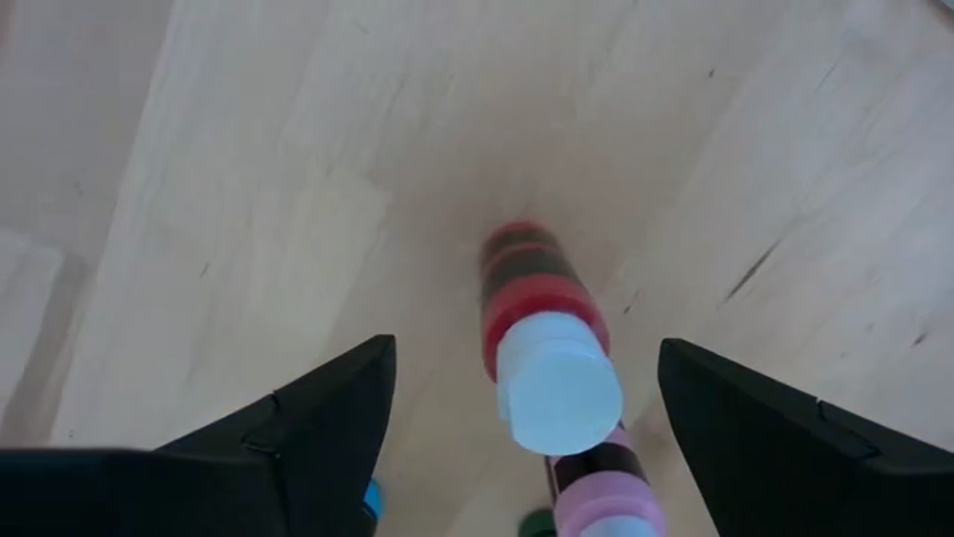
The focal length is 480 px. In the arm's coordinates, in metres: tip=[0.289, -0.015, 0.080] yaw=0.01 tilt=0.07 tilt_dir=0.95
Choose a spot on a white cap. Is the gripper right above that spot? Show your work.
White cap: pixel (558, 382)
Spot straight below the gripper: (526, 357)
Error right in the image ≈ 0.006 m
Error up in the image ≈ -0.002 m
Image right, in the arm's axes = (cos(yaw), sin(yaw)) = (cos(0.01), sin(0.01)) = (1.000, 0.010)
Image up, in the arm's axes = (-sin(yaw), cos(yaw)) = (-0.010, 1.000)
Move = error right × image right + error up × image up = 0.006 × (1.000, 0.010) + (-0.002) × (-0.010, 1.000) = (0.006, -0.002) m
Target = tip + move = (0.289, -0.015) + (0.006, -0.002) = (0.295, -0.017) m
Distance to move = √(0.006² + (-0.002)²) = 0.006 m
Lined up (within 0.02 m)? 0.006 < 0.02, so yes
